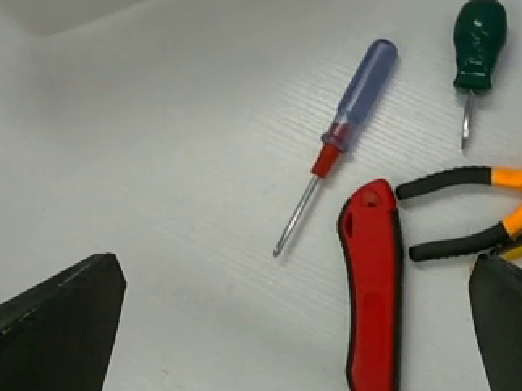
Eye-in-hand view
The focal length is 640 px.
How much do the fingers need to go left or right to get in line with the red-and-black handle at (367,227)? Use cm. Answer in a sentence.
With respect to the gripper tips, the lateral displacement of the red-and-black handle at (367,227) is 4.6 cm right.

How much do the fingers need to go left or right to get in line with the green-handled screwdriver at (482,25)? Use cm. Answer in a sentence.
With respect to the gripper tips, the lateral displacement of the green-handled screwdriver at (482,25) is 11.7 cm right.

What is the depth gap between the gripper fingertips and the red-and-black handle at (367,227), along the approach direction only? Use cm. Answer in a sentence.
The forward distance from the fingertips along the approach axis to the red-and-black handle at (367,227) is 15.6 cm.

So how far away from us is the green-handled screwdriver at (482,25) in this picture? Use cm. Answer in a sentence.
The range from the camera to the green-handled screwdriver at (482,25) is 39.5 cm.

